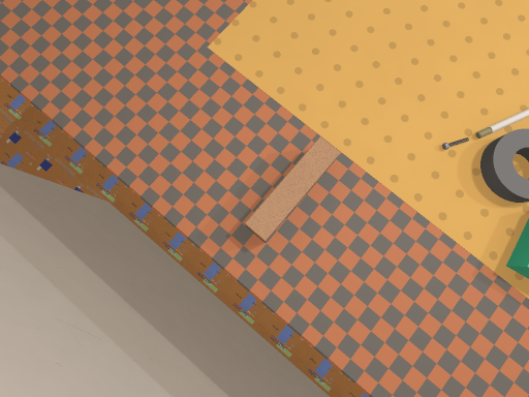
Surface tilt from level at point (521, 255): 90°
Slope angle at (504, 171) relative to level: 0°
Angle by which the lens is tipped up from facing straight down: 10°
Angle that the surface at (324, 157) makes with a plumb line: 90°
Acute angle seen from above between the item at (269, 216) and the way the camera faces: 40°
